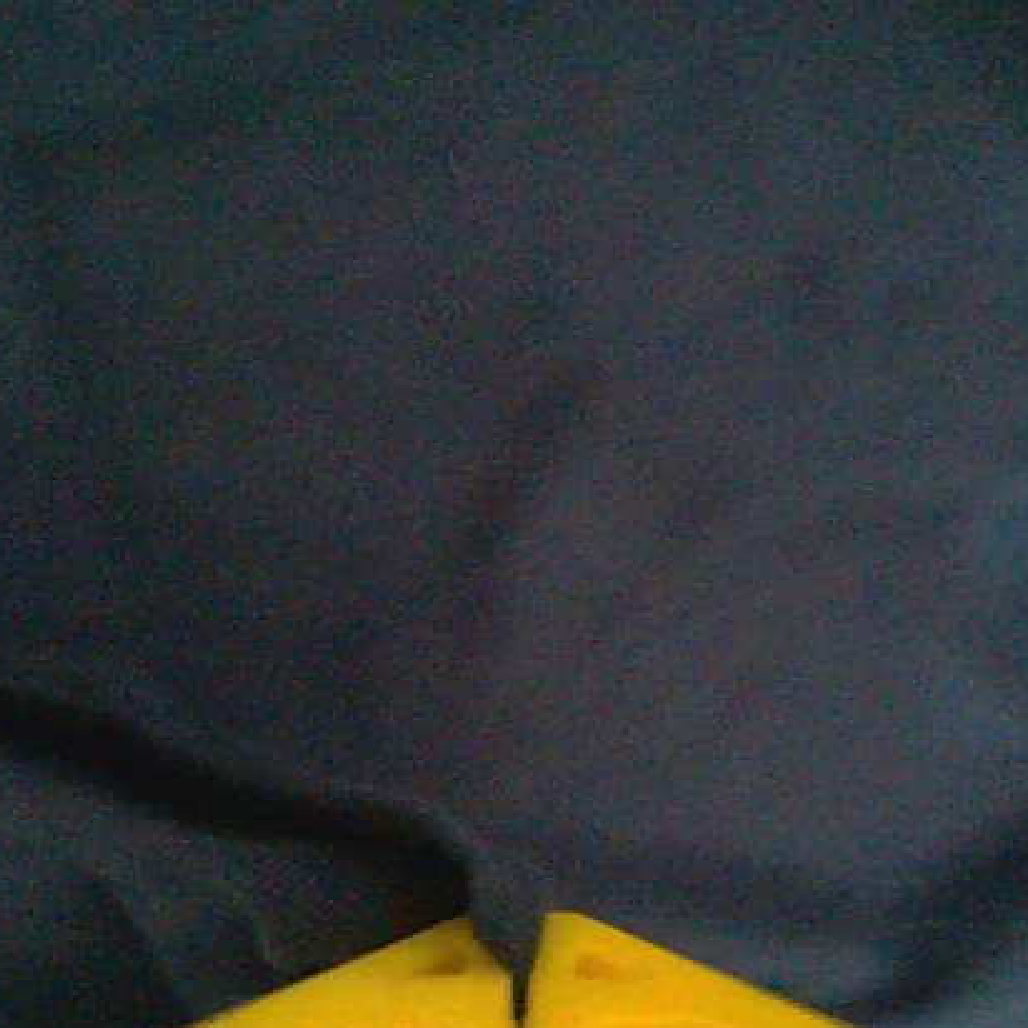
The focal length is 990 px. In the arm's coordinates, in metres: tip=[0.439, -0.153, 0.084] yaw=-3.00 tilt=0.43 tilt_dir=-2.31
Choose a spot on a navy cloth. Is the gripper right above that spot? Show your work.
Navy cloth: pixel (493, 451)
Where the gripper would land: (375, 750)
Gap right in the image: about 0.021 m
Gap up in the image: about 0.047 m
Image right, in the arm's axes = (cos(yaw), sin(yaw)) = (cos(-3.00), sin(-3.00)) = (-0.990, -0.141)
Image up, in the arm's axes = (-sin(yaw), cos(yaw)) = (0.141, -0.990)
Move = gap right * image right + gap up * image up = 0.021 * (-0.990, -0.141) + 0.047 * (0.141, -0.990) = (-0.014, -0.049) m
Goal = tip + move = (0.439, -0.153) + (-0.014, -0.049) = (0.425, -0.202) m
Length of the move = sqrt((-0.014)^2 + (-0.049)^2) = 0.051 m
Lined up (within 0.02 m)? 0.051 >= 0.02, so no
